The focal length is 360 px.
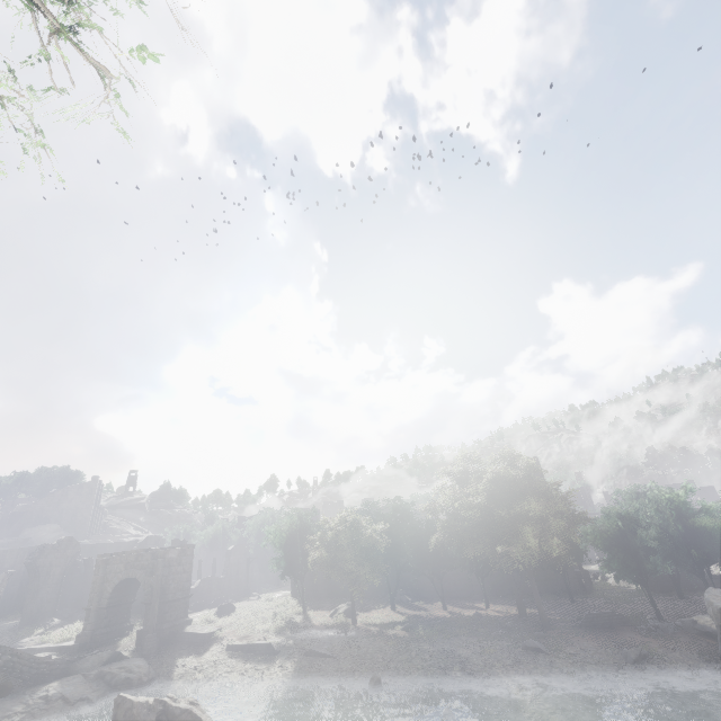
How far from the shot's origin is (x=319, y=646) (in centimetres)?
2453

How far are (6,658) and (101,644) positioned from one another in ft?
35.2

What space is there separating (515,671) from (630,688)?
17.8 ft

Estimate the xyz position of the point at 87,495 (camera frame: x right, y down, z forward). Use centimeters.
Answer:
(-5935, 2924, 7831)

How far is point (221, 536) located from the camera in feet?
241

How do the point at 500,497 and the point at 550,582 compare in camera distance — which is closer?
the point at 500,497

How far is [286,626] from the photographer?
2814 cm

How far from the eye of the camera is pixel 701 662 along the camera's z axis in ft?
65.9

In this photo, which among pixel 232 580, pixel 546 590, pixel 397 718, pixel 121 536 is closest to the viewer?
pixel 397 718

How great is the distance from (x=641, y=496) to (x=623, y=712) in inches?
934

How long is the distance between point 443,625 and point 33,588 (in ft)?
125

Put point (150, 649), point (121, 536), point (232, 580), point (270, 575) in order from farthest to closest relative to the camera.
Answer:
point (121, 536)
point (270, 575)
point (232, 580)
point (150, 649)

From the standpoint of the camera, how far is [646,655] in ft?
68.3

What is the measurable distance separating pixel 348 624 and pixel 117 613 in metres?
18.9

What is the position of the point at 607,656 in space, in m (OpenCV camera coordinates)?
(14.49, 17.33, 21.12)

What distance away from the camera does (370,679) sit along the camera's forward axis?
1997cm

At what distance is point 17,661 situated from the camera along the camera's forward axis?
751 inches

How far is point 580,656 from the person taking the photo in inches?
842

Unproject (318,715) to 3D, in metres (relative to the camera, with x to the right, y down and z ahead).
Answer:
(-2.13, 17.95, 18.20)

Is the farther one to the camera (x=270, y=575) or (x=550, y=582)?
(x=270, y=575)

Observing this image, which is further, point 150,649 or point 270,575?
point 270,575

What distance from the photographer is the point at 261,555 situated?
65.9m

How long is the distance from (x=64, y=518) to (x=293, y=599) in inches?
2652
